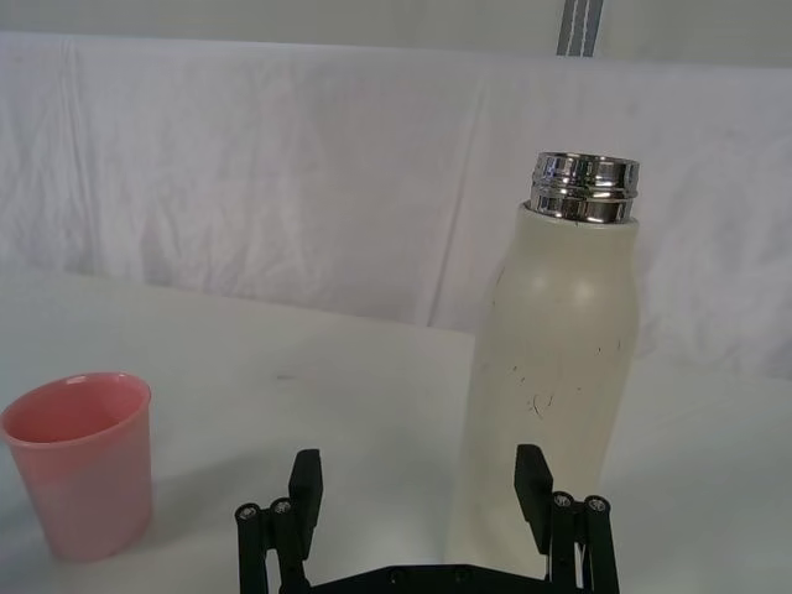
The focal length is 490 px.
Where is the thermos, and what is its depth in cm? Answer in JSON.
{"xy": [555, 383], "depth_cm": 19.4}
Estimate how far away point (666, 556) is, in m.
0.292
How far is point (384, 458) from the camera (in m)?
0.361
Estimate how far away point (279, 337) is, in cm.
53.4
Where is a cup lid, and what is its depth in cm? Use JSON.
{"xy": [585, 189], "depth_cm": 17.5}
